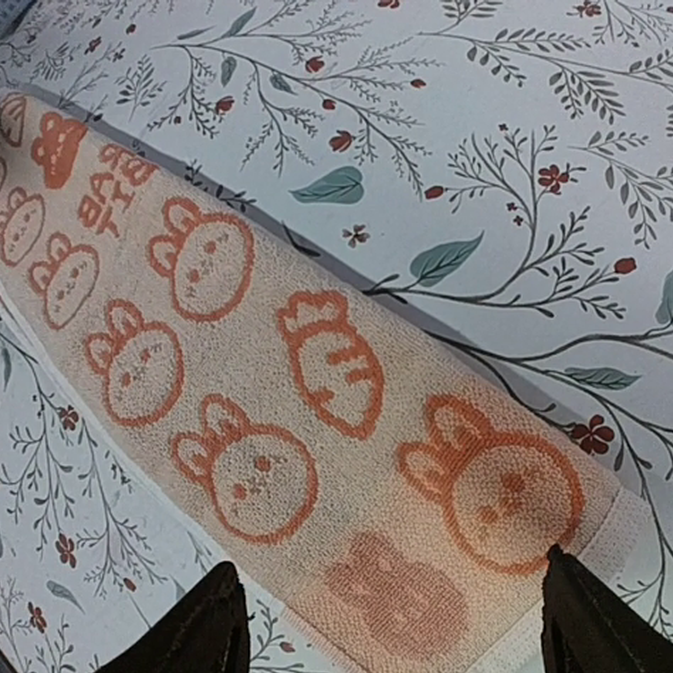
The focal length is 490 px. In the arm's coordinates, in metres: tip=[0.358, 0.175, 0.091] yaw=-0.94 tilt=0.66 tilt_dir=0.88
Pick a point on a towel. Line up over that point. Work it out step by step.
Towel: pixel (365, 476)
Spot straight below the gripper: (433, 521)
Error right in the picture ≈ -0.026 m
Error up in the picture ≈ 0.017 m
Picture right, in the arm's axes = (cos(yaw), sin(yaw)) = (cos(-0.94), sin(-0.94)) = (0.590, -0.808)
Picture up, in the arm's axes = (-sin(yaw), cos(yaw)) = (0.808, 0.590)
Move = error right · picture right + error up · picture up = -0.026 · (0.590, -0.808) + 0.017 · (0.808, 0.590) = (-0.002, 0.031) m
New position = tip + move = (0.358, 0.175) + (-0.002, 0.031) = (0.356, 0.206) m
Length of the move = √((-0.002)² + 0.031²) = 0.031 m
Already lined up (within 0.02 m)? 0.031 ≥ 0.02, so no
